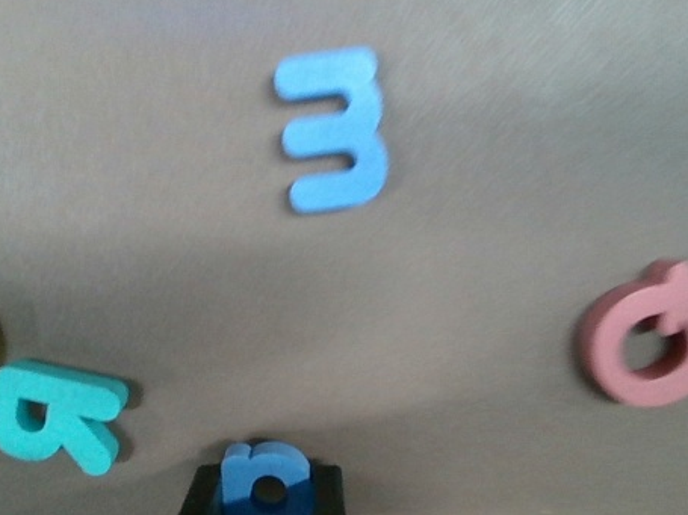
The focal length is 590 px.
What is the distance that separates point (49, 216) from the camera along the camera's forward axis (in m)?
0.150

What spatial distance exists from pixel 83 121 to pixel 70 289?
0.146ft

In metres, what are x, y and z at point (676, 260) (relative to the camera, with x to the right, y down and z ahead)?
(0.089, 0.001, 0.162)

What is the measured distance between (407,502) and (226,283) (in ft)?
0.270

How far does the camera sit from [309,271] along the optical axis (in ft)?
0.513

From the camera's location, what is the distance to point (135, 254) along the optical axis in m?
0.153

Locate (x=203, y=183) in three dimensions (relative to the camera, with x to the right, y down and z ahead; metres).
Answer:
(-0.037, -0.019, 0.151)

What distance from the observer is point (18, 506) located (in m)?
0.162

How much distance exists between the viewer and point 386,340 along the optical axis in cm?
16.0

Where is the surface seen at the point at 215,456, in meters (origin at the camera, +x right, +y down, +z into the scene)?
(-0.037, 0.057, 0.163)

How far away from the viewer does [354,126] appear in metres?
0.144

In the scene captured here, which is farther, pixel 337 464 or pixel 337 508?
pixel 337 464

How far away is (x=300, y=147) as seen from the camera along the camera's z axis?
14.5cm

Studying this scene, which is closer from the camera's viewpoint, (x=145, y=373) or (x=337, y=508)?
(x=337, y=508)

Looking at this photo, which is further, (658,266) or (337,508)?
(658,266)

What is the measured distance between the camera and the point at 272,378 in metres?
0.160

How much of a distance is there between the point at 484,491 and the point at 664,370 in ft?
0.194

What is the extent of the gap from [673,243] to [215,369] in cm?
12.8

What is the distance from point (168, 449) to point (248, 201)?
74 mm

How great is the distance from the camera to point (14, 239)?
0.150 metres

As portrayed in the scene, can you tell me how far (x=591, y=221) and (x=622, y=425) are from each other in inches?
2.34
